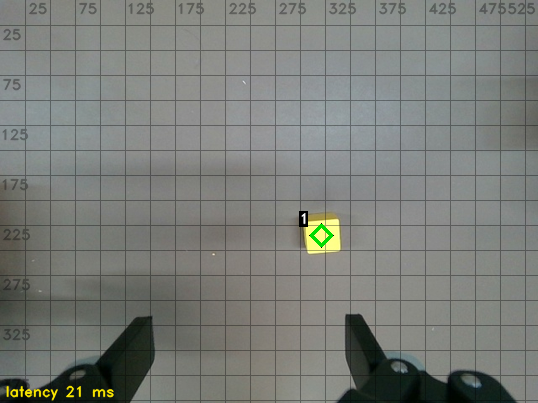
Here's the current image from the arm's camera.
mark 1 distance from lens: 47.5 cm
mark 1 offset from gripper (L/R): right by 8.7 cm
